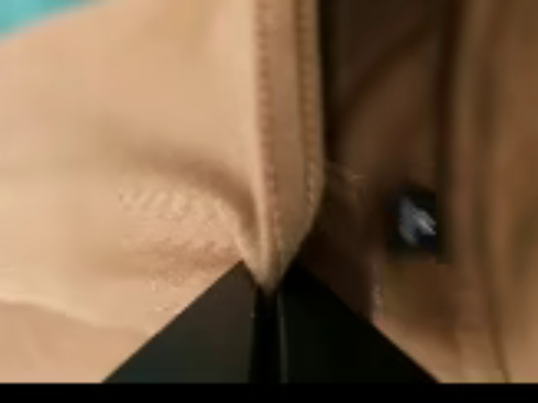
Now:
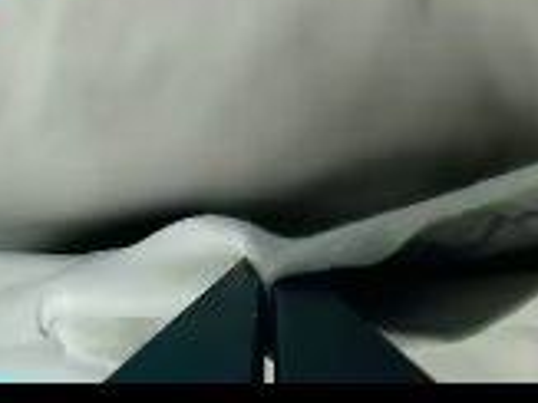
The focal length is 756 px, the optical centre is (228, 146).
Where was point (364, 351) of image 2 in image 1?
on the gripper
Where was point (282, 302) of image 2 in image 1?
on the gripper
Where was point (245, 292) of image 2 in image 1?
on the gripper
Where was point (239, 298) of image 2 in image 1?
on the gripper
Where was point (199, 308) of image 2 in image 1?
on the gripper
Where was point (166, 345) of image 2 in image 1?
on the gripper
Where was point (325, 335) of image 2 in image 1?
on the gripper
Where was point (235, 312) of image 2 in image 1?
on the gripper
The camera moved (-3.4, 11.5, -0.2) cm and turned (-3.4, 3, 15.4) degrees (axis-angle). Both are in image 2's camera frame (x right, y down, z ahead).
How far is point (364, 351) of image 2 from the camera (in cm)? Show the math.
Match in image 1: it moves with the camera, so can't triangulate
Depth by eye ~ 13.5 cm
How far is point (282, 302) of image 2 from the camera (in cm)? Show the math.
Match in image 1: it moves with the camera, so can't triangulate
Depth by eye ~ 16.1 cm
